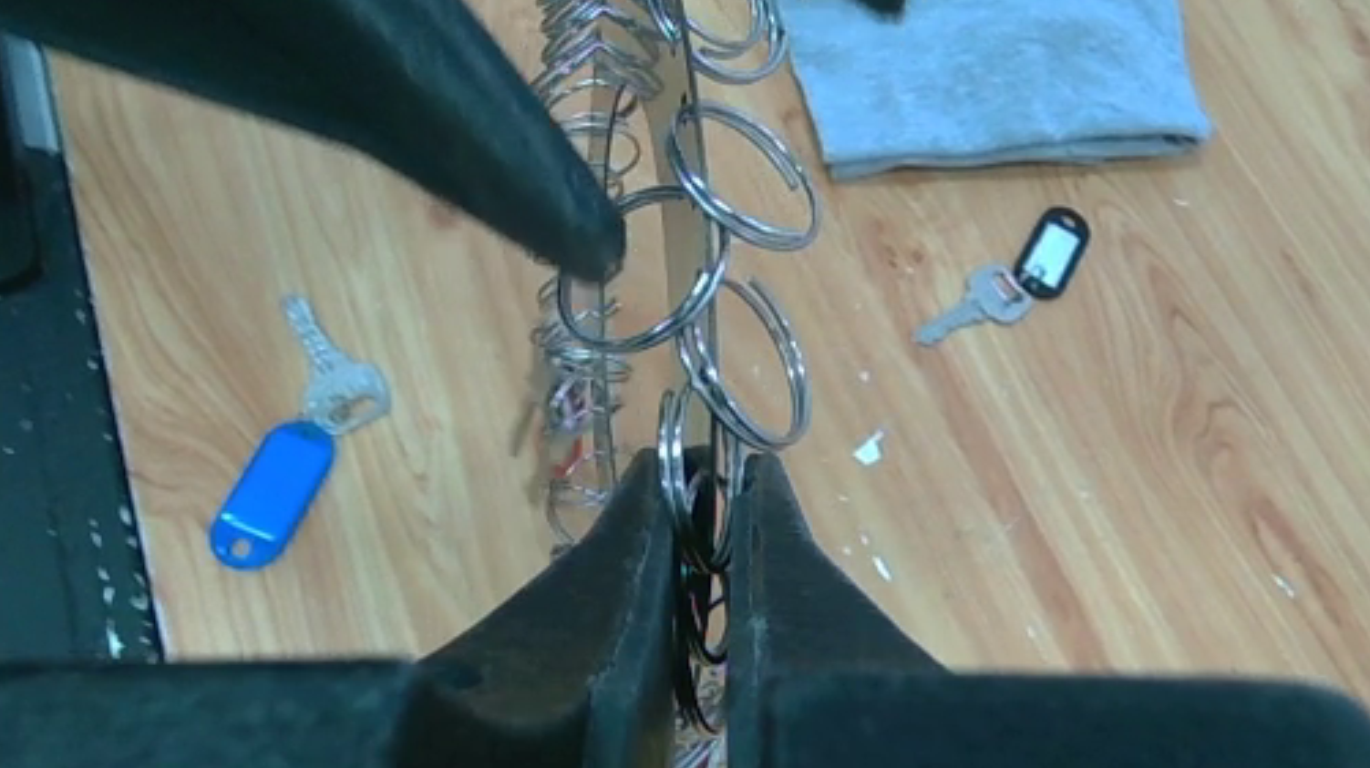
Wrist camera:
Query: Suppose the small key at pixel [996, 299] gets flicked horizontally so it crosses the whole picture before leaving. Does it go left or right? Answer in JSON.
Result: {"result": "left"}
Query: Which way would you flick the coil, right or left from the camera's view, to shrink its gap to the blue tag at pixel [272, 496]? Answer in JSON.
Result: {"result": "left"}
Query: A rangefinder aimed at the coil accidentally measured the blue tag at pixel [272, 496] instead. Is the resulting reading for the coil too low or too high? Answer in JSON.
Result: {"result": "too high"}
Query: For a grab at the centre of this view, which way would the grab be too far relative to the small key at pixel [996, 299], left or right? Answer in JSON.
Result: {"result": "left"}
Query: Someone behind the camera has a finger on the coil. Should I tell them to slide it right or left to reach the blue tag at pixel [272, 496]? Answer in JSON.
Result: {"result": "left"}
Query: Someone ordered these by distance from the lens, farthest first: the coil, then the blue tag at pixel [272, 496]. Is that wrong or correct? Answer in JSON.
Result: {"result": "wrong"}
